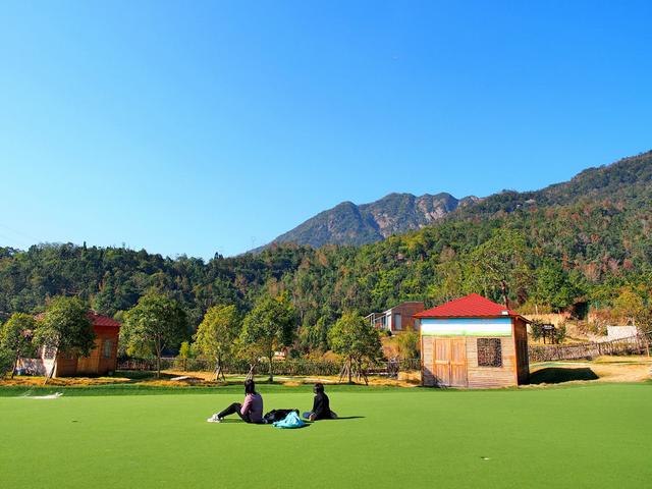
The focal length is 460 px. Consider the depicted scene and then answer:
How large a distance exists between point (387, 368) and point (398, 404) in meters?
23.0

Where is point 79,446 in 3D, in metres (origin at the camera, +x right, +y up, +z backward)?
(-2.95, -2.42, -5.53)

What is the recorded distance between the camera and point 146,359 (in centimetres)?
4047

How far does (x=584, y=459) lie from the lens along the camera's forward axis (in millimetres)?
4828

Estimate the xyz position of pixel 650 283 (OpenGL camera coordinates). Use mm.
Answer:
(30422, -3677, -43312)

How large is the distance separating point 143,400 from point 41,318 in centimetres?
2116

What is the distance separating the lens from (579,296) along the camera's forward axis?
171 ft

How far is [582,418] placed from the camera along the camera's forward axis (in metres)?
7.99

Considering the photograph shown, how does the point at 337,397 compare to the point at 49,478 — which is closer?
the point at 49,478

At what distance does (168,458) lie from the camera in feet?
16.2

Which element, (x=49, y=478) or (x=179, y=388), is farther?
(x=179, y=388)

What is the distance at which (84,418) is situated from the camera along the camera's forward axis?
8219 millimetres

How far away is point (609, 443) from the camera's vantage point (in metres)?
5.66

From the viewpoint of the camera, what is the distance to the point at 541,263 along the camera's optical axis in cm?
6806

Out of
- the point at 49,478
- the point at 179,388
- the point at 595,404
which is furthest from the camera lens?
the point at 179,388

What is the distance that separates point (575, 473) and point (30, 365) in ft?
112

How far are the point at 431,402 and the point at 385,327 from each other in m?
57.0

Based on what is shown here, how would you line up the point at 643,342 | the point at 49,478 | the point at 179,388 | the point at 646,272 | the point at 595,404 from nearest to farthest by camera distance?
the point at 49,478 → the point at 595,404 → the point at 179,388 → the point at 643,342 → the point at 646,272

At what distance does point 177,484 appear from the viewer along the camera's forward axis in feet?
13.0

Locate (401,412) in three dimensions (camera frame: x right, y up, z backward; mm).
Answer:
(1516, -3347, -9227)

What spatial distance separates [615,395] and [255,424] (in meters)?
9.77

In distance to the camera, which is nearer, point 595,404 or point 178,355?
point 595,404

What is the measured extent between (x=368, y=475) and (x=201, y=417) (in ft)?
16.7
